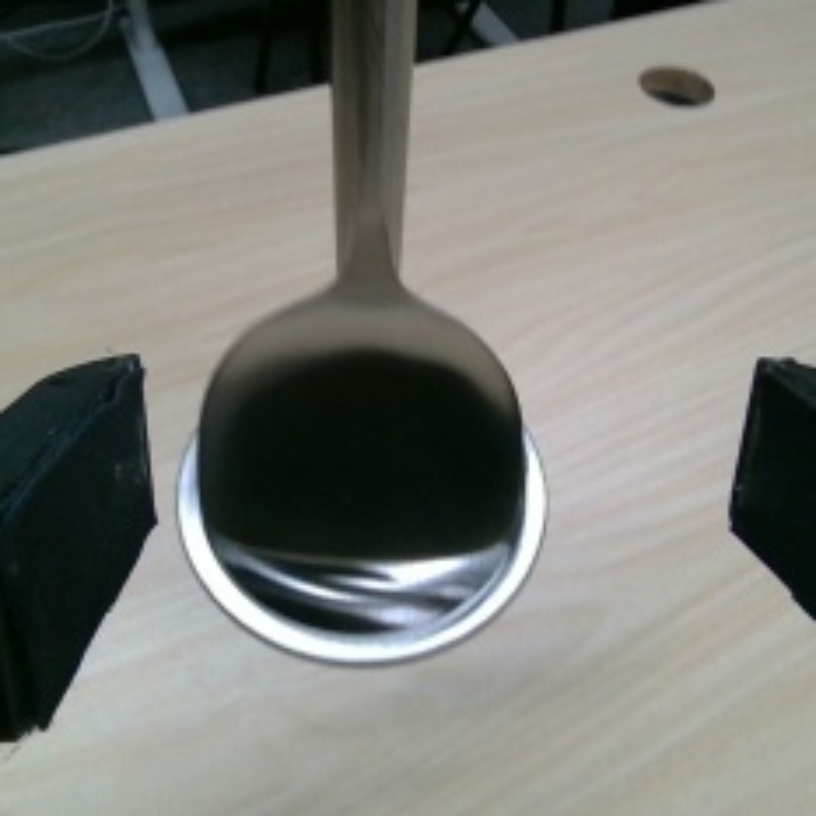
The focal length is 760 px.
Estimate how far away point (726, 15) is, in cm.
56.1
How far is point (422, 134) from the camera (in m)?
0.46
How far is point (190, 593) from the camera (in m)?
0.28
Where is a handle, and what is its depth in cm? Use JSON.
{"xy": [383, 75], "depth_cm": 17.3}
